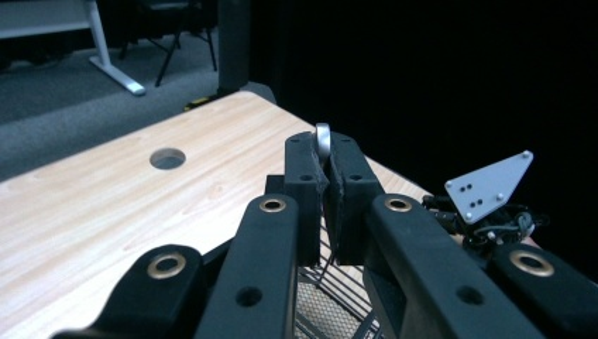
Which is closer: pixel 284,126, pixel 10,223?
Pixel 10,223
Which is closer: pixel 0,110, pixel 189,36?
Pixel 0,110
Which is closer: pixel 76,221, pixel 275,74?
Pixel 76,221
